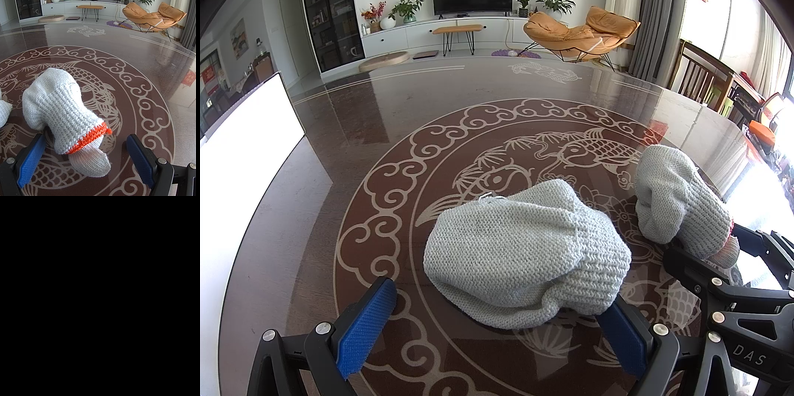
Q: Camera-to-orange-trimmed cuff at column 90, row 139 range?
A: Approximately 75 millimeters
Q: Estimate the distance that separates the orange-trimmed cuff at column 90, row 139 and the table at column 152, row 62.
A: Approximately 205 millimeters
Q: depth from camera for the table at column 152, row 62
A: Approximately 217 millimeters
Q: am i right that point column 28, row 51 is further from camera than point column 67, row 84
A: Yes
